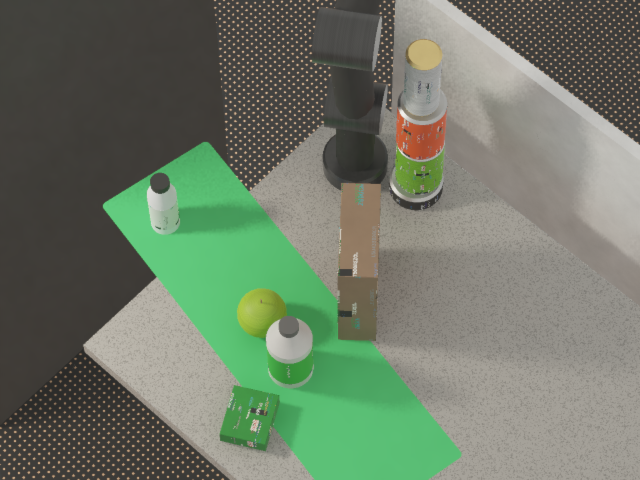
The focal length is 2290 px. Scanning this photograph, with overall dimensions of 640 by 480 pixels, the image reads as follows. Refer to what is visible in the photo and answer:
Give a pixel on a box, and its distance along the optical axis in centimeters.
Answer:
[358,261], 331.4 centimeters

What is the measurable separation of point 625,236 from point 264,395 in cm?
63.7

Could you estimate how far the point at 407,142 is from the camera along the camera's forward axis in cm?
343.3

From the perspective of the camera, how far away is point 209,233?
3.577 meters

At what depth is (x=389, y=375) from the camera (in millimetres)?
3459

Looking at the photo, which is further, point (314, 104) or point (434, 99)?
point (314, 104)

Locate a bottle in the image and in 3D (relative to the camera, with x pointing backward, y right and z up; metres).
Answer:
(290,352), at (-3.355, -0.043, -0.165)

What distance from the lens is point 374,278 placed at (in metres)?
3.304

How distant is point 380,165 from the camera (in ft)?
11.788

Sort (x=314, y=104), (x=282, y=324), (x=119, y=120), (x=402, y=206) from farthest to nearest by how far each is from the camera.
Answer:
(x=314, y=104) > (x=119, y=120) > (x=402, y=206) > (x=282, y=324)

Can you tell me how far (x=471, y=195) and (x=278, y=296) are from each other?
1.210 feet

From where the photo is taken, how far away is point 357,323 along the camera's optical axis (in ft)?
11.270

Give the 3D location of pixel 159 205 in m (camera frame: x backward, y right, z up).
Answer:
(-3.497, -0.245, 0.053)

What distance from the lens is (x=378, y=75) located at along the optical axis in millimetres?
4714

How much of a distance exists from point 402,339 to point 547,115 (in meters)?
0.409

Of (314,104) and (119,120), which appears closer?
(119,120)

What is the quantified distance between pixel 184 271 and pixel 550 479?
0.651 metres

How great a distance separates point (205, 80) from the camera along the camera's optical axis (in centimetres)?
409.0

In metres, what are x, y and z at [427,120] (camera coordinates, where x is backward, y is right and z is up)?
(-3.374, 0.158, 0.176)
